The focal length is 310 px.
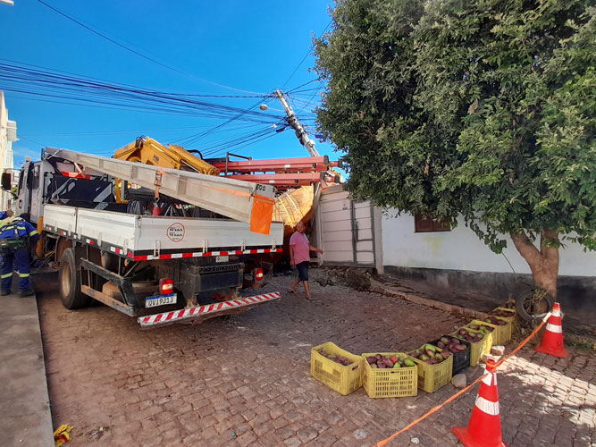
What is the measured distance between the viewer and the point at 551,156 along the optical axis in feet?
9.19

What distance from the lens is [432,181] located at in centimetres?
411

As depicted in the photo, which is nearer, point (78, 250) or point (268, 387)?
point (268, 387)

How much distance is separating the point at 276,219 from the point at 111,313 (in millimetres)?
4059

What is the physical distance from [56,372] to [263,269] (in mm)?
2815

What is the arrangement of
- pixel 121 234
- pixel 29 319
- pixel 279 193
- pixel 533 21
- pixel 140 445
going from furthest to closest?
pixel 279 193
pixel 29 319
pixel 121 234
pixel 533 21
pixel 140 445

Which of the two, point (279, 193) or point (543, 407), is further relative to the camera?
point (279, 193)

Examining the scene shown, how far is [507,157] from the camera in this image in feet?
10.6

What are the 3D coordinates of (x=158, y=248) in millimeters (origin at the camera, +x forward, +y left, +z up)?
(3610, 1604, -284)

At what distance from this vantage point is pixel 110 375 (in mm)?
3328

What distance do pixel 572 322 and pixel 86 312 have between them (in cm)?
801

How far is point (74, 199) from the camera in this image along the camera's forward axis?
6.75 metres

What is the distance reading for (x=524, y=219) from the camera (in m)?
3.65

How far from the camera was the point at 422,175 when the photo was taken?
417 centimetres

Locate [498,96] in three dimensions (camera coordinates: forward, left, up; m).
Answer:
(3.31, -2.18, 1.38)

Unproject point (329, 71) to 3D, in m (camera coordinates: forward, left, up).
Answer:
(4.48, -0.46, 2.20)

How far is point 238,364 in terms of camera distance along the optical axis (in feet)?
11.9

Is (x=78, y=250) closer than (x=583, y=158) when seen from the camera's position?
No

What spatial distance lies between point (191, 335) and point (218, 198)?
2.14m

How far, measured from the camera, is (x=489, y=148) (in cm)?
310

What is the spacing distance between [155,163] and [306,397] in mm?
5642

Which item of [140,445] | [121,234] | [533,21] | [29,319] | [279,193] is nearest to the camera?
[140,445]

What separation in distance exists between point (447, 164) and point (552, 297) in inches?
97.8
